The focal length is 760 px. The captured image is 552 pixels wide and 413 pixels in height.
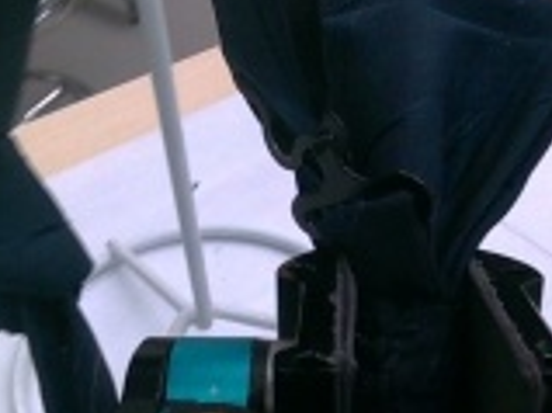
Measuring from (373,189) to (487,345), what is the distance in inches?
0.88

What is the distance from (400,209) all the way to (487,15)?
2.8 cm

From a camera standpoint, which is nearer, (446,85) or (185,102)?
(446,85)

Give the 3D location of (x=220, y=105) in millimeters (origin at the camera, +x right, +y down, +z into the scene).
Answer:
(-28, -52, 408)

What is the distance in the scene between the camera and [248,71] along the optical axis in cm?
9.7

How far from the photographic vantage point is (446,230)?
91 millimetres

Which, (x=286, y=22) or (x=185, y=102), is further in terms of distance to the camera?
(x=185, y=102)

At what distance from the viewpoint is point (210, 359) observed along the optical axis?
86 millimetres

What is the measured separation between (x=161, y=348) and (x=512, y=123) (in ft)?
0.166

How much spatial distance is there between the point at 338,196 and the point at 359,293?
0.039 ft

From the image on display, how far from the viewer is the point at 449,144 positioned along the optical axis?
9.2 centimetres

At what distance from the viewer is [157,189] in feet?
1.180

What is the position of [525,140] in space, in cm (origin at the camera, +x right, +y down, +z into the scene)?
(3.1, -0.8, 9.2)

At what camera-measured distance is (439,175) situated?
0.295 feet

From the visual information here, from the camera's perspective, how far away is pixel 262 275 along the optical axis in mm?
316

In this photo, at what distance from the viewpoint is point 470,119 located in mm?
93

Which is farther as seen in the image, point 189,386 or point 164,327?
point 164,327
